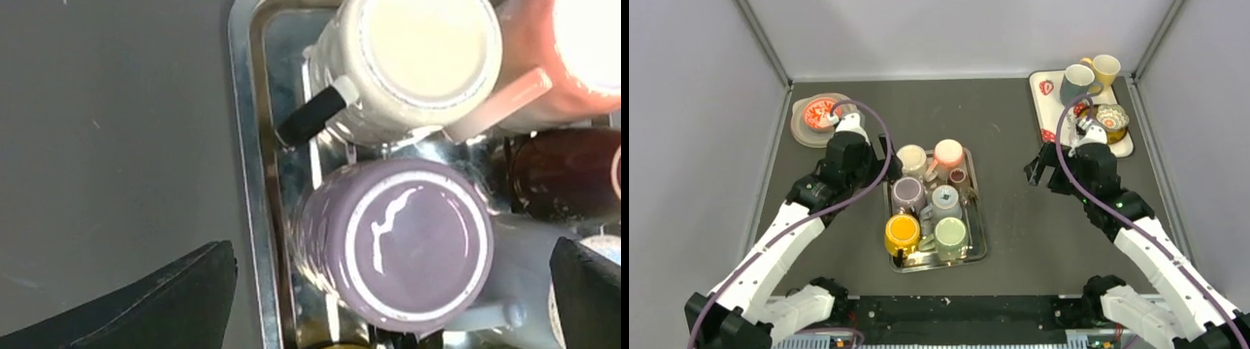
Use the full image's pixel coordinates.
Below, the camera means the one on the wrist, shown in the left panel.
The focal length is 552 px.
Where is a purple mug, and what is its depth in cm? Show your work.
Location: (402, 240)
Endpoints: (346, 303), (453, 170)
Size in the image = √((453 - 346)² + (303 - 170)²) = 171 px
Real size ≈ 7.9 cm
Depth = focal length × real size / size in the image = 552 × 7.9 / 171 = 25.5 cm
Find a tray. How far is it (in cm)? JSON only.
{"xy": [251, 99], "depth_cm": 31.5}
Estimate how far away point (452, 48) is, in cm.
26.4
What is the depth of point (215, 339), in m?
0.14
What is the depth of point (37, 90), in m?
0.29
